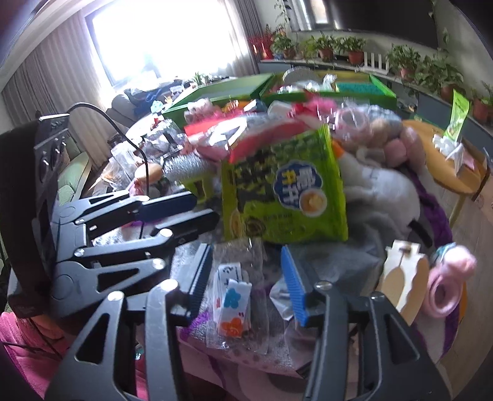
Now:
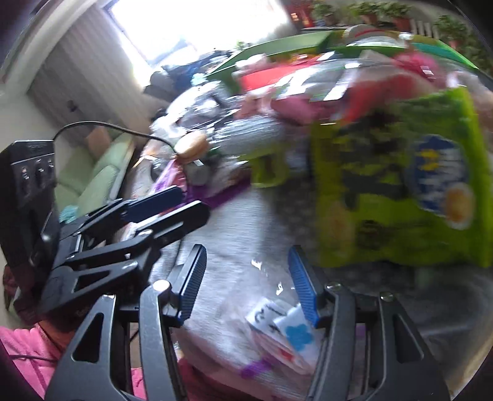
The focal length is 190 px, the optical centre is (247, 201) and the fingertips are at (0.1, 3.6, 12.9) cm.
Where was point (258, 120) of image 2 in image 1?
[192, 157]
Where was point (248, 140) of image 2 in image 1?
[186, 171]
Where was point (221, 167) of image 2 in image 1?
[168, 190]
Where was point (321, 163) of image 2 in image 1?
[227, 185]
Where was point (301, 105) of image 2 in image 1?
[218, 149]
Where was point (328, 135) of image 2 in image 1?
[232, 168]
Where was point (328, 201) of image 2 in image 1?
[230, 209]
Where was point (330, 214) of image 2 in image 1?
[232, 217]
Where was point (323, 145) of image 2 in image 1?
[229, 174]
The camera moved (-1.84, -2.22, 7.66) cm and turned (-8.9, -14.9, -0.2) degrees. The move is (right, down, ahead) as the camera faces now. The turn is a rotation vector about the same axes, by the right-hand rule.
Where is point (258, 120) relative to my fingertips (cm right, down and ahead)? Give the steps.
Same point in image 1: (192, 157)
Lens distortion: too large to triangulate
Depth ≈ 13.7 cm
Right of the camera ≈ 0.9 cm
Down from the camera ≈ -6.2 cm
Offset = (right, down, depth) - fingertips = (0.9, -6.2, 13.7) - (0.1, 3.6, 12.9) = (0.8, -9.8, 0.8) cm
Would the fingertips close on that exact spot? no
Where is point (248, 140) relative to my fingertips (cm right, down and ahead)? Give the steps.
Same point in image 1: (186, 171)
Lens distortion: too large to triangulate
Depth ≈ 14.1 cm
Right of the camera = (x - centre x) × depth / focal length = (248 - 247) × 14.1 / 190 = 0.1 cm
Down from the camera = (y - centre y) × depth / focal length = (140 - 201) × 14.1 / 190 = -4.5 cm
Offset = (right, down, depth) - fingertips = (0.1, -4.5, 14.1) - (0.1, 3.6, 12.9) = (0.0, -8.1, 1.2) cm
Would the fingertips close on that exact spot? no
